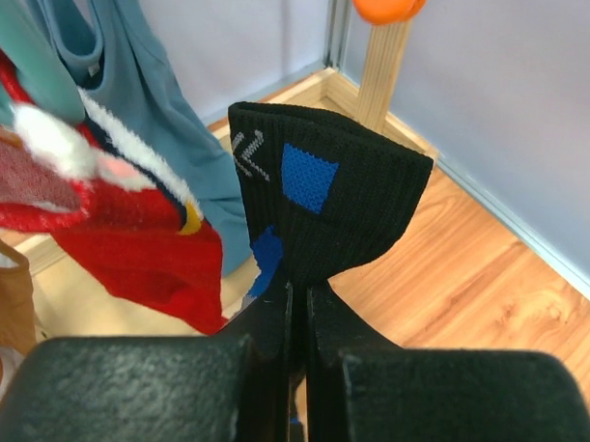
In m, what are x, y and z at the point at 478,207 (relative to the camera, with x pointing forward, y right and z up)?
(0.553, 0.274, 0.019)

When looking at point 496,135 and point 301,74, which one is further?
point 301,74

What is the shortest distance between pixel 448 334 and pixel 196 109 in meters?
0.504

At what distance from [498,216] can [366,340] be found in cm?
60.1

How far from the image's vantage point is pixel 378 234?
0.372 feet

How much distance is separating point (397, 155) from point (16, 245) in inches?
22.46

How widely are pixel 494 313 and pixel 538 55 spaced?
1.053 feet

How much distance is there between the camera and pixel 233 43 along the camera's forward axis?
0.579 meters

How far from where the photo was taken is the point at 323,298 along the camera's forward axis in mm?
103

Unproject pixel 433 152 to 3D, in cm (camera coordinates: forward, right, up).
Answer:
(53.7, 19.9, 9.8)

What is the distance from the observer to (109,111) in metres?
0.388

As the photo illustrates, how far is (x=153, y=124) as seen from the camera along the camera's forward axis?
44.6cm

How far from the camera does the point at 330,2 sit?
63.8cm

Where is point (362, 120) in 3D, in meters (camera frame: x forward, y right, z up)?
(0.584, 0.105, 0.157)

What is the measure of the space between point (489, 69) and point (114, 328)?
58.3cm

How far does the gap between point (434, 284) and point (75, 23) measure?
48.0cm

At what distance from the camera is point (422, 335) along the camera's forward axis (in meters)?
0.460

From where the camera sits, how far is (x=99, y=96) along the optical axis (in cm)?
35.7

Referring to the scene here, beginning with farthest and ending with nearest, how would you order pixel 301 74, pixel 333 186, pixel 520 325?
pixel 301 74 > pixel 520 325 > pixel 333 186

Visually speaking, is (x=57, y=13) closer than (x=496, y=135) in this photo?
Yes

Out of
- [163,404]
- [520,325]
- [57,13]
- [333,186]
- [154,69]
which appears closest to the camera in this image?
[163,404]

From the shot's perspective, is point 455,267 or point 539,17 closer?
point 539,17

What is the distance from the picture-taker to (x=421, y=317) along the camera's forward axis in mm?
471
